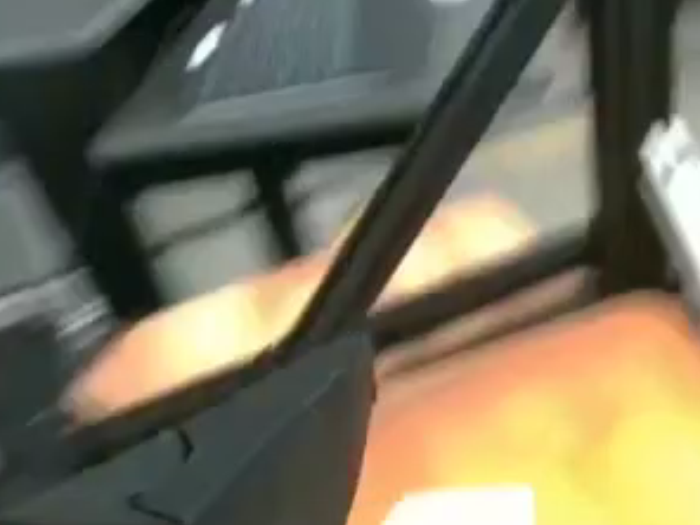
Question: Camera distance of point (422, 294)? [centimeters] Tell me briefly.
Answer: Measured from the camera, point (422, 294) is 45.0 centimeters away.

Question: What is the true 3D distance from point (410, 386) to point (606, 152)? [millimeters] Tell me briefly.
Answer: Point (410, 386) and point (606, 152) sit about 161 millimeters from each other.

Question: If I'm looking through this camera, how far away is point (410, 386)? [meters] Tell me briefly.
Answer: Along the camera's viewing axis, point (410, 386) is 0.413 meters out.

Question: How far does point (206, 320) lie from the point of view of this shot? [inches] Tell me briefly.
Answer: Point (206, 320) has a depth from the camera of 20.3 inches.

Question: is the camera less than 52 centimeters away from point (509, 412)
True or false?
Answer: true

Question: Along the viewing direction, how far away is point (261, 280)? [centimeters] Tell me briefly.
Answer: The depth of point (261, 280) is 54.1 centimeters.

